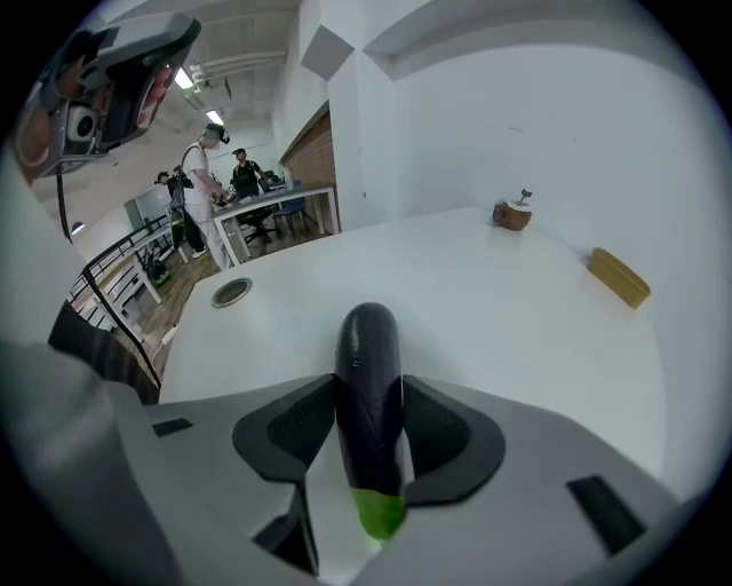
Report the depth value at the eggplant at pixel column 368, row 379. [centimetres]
10.0 centimetres
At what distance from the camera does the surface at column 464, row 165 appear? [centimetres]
50.6 centimetres
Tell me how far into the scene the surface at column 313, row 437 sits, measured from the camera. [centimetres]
8.0 centimetres
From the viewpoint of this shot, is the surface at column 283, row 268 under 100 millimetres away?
no
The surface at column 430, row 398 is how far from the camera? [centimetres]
7.5 centimetres
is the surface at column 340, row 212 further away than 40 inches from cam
yes
